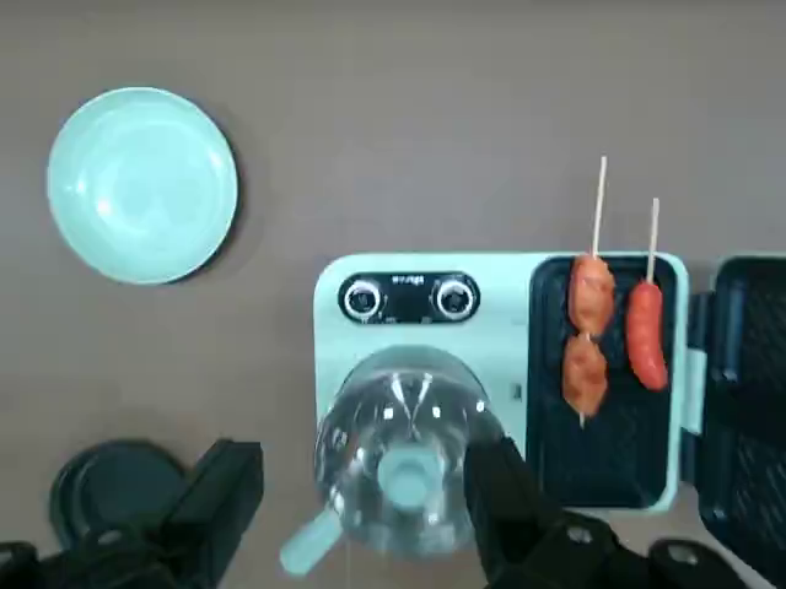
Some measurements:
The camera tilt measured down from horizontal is 84°.
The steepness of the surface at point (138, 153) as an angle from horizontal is 1°.
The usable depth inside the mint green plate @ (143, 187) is 1.6 centimetres.
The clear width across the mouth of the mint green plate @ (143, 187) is 18.5 centimetres.
